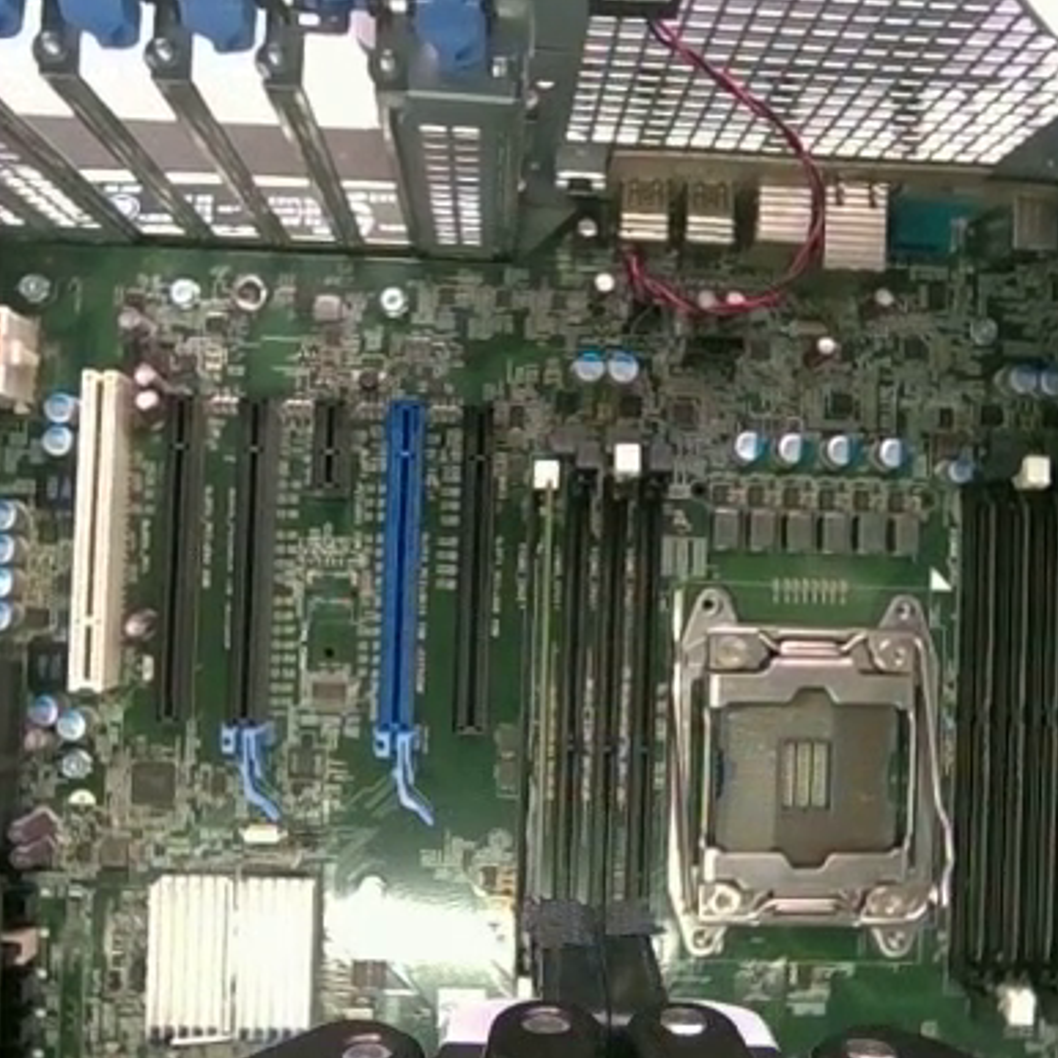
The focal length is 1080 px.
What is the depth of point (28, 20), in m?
0.195
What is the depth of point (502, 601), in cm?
30.8
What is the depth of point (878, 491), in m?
0.313
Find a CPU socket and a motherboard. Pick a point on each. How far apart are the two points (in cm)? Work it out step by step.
CPU socket: pixel (804, 779), depth ~ 30.8 cm
Motherboard: pixel (439, 601), depth ~ 30.8 cm
Gap in the image plane ~ 11.6 cm
Depth gap = 30.8 - 30.8 = 0.0 cm
Total distance = sqrt(gap in the image plane**2 + depth gap**2) = sqrt(11.6**2 + 0.0**2) = 11.6 cm
